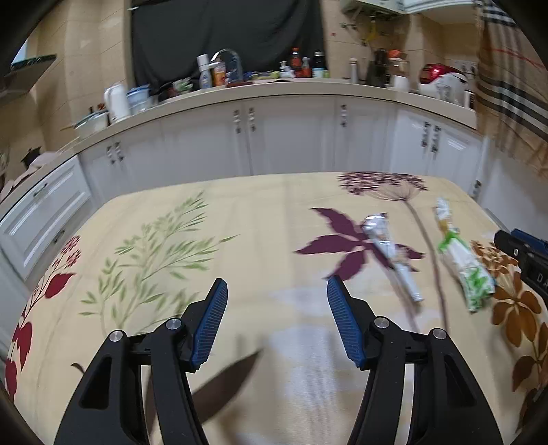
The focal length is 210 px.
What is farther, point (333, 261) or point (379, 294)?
point (333, 261)

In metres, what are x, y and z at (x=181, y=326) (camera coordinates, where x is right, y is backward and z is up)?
(-0.038, -0.072, -0.039)

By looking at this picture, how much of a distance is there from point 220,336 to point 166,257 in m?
0.118

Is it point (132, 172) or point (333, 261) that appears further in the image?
point (132, 172)

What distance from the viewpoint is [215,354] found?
5.13 inches

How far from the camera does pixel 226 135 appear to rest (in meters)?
0.925

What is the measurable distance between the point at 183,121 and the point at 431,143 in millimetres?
1137

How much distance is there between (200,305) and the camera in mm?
89

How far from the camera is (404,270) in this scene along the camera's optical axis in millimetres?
162

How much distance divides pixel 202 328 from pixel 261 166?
1040 mm

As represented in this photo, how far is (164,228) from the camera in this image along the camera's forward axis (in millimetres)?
259

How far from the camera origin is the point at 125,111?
0.913m

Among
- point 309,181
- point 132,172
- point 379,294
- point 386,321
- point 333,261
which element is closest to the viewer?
point 386,321

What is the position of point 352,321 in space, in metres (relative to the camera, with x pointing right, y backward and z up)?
(0.032, -0.079, -0.039)

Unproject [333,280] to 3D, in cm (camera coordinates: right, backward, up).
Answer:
(3.1, -11.1, -2.8)

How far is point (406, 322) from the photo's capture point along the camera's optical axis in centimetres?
13.5

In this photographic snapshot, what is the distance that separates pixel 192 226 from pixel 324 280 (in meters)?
0.178

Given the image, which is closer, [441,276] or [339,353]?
[339,353]

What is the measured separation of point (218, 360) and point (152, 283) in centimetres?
11.1

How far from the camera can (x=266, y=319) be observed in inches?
6.06

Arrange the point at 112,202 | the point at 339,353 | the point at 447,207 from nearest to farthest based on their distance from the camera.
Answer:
the point at 339,353 → the point at 447,207 → the point at 112,202

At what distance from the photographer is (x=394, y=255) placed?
17.5cm

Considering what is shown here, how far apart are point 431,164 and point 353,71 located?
0.900 meters
